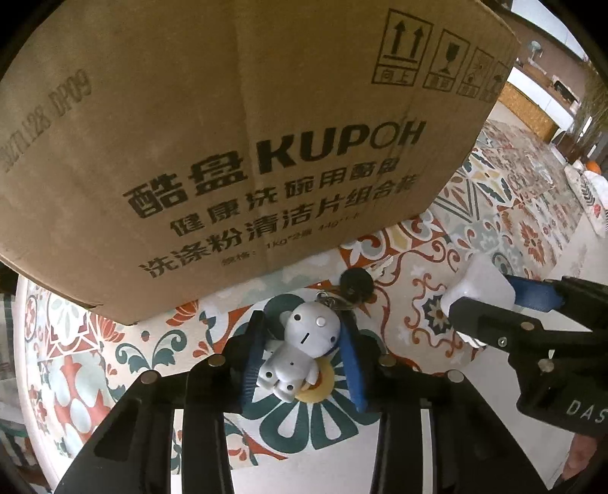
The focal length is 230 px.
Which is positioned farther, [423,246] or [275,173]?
[423,246]

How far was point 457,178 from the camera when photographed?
191mm

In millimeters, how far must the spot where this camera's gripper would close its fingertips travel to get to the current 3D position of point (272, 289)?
24

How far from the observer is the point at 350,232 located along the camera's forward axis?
5.21 inches

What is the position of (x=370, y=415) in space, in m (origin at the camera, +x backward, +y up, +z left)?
(-0.103, -0.086, -0.037)

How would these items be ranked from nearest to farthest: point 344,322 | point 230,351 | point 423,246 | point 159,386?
point 159,386 → point 230,351 → point 344,322 → point 423,246

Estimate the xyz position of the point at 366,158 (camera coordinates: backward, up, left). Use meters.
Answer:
(-0.077, 0.036, -0.024)

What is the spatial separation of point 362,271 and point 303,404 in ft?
0.280

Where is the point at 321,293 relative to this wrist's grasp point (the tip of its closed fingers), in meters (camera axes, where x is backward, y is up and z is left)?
(-0.004, 0.014, -0.012)

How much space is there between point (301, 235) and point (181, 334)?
3.55 inches

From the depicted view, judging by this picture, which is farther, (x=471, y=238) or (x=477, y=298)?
(x=471, y=238)

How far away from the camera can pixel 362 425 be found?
0.100m

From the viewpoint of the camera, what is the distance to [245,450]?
92 millimetres

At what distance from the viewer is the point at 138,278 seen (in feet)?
0.260

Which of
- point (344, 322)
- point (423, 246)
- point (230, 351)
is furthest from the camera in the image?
point (423, 246)

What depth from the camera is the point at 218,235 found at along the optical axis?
3.21 inches

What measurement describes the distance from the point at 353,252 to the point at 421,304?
56 mm

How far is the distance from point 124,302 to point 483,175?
34.3cm

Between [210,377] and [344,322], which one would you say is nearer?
[210,377]

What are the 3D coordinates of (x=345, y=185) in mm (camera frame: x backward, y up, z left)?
(-87, 29, -17)

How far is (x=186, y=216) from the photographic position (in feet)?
0.214

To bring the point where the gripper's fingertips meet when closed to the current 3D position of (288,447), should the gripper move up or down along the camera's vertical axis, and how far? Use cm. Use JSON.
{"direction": "down", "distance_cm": 6.6}

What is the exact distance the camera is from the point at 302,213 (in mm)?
93

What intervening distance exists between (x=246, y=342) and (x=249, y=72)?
9.5 centimetres

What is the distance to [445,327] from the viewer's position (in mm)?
125

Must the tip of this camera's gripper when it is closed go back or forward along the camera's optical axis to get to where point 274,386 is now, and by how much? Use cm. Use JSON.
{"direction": "back", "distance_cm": 2.9}
